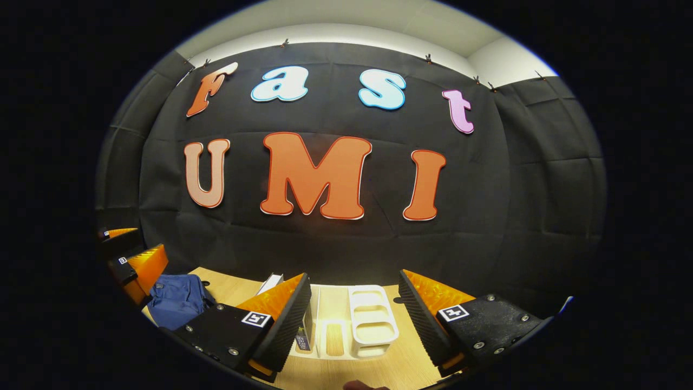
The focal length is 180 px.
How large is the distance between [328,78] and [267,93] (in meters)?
0.242

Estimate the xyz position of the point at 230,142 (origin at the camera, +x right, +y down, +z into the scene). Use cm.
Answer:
(-43.3, -23.8, 50.8)

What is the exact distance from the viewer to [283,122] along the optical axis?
0.515 meters

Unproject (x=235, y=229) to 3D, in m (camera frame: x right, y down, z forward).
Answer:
(-0.447, 0.138, 0.583)

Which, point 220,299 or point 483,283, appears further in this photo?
point 483,283

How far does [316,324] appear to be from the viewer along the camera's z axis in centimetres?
40.7

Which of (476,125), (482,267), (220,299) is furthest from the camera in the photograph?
(482,267)

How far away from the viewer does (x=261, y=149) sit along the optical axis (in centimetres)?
52.4

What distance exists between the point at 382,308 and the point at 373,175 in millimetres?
455

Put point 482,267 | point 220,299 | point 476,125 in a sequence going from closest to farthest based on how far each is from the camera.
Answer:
point 220,299 < point 476,125 < point 482,267

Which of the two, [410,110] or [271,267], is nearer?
[410,110]

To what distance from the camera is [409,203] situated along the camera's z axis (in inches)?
23.51

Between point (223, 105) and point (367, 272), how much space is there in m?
0.998

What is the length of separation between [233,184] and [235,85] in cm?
51.0

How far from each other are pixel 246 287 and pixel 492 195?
122.1cm

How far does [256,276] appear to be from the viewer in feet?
2.112

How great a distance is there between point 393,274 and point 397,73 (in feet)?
3.166

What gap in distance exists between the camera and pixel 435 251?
653 mm

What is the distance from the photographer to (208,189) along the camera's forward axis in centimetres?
53.8

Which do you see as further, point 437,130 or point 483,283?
point 483,283

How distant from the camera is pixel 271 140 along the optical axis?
51.8cm

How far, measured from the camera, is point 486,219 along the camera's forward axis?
634mm

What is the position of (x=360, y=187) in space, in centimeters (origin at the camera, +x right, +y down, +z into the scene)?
(4.2, -4.4, 57.1)
